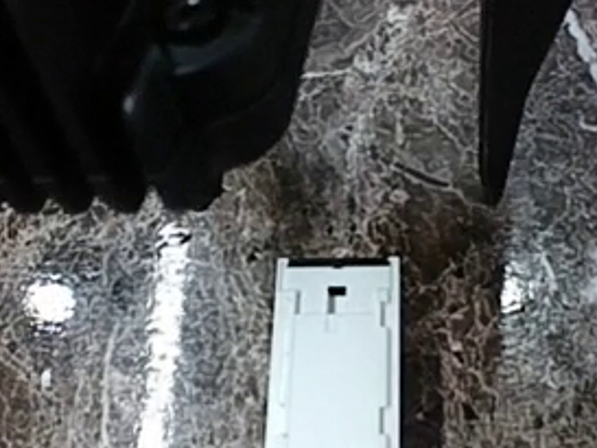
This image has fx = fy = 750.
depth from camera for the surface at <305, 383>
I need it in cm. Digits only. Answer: 16.6
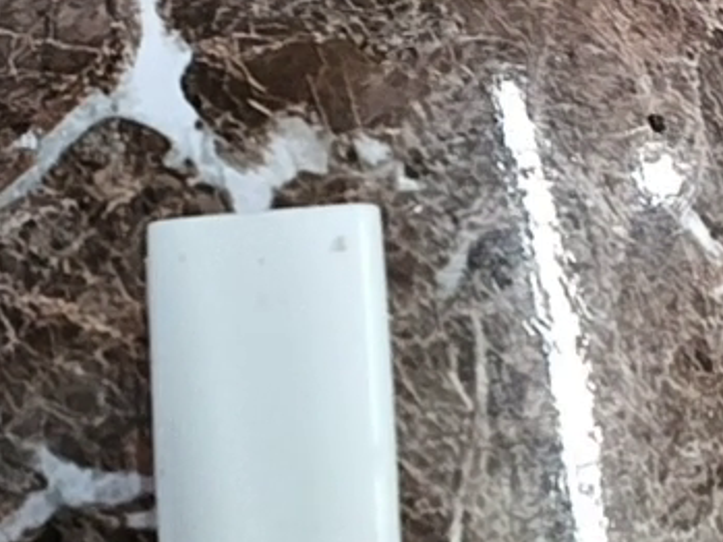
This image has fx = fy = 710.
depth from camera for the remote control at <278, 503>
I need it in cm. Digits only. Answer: 7.3
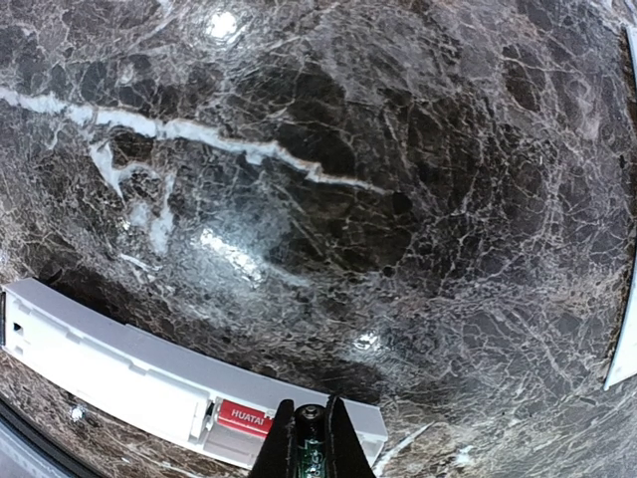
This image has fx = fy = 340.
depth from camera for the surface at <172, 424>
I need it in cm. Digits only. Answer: 9.8
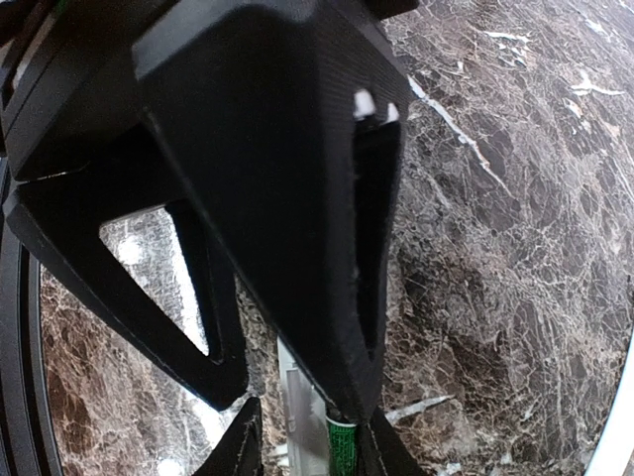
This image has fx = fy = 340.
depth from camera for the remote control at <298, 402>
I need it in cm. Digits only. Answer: 10.0
